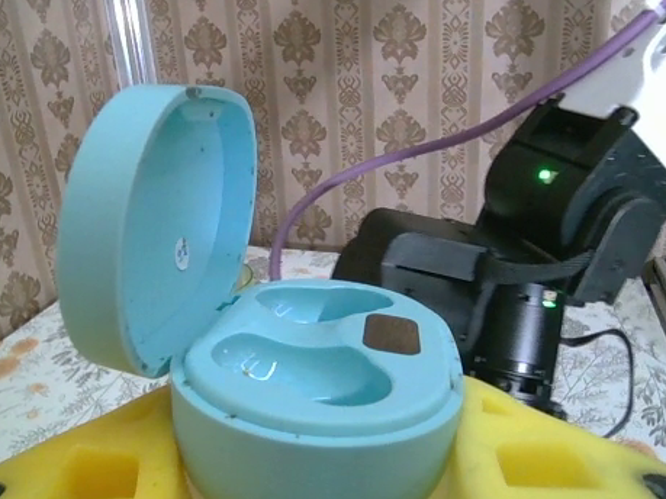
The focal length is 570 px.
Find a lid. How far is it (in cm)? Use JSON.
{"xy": [158, 195], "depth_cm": 8.8}
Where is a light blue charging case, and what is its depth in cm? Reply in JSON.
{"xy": [279, 462], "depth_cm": 6.7}
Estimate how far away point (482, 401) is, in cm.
8.5
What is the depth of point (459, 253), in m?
0.26
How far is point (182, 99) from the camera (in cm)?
8.0
